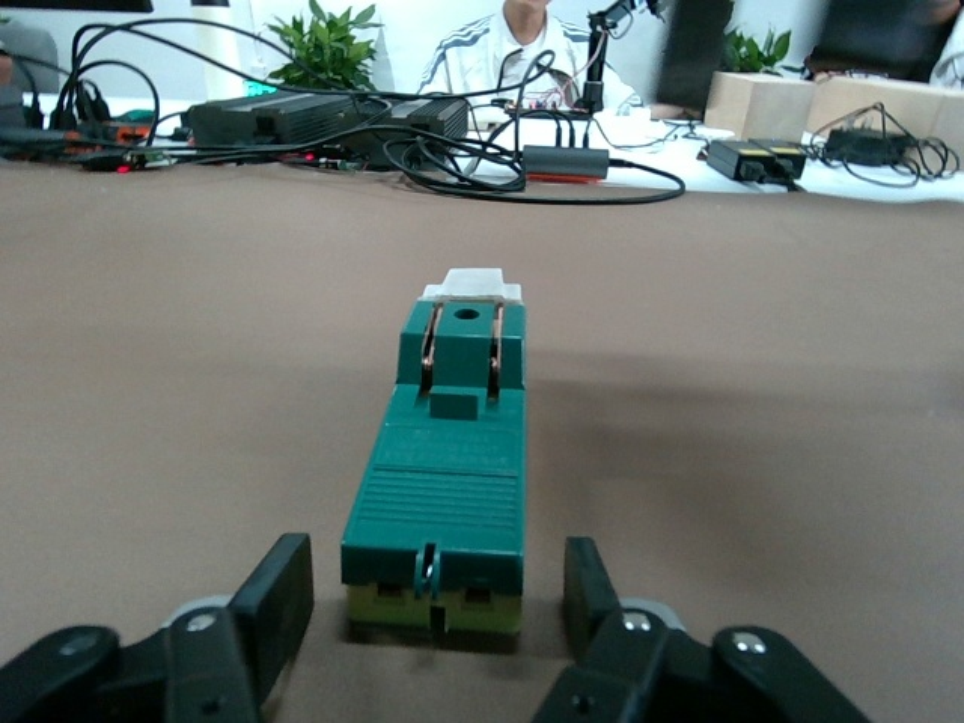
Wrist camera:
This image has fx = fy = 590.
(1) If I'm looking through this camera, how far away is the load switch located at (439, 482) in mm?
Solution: 153
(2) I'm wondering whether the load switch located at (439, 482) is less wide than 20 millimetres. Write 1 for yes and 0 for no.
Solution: 0
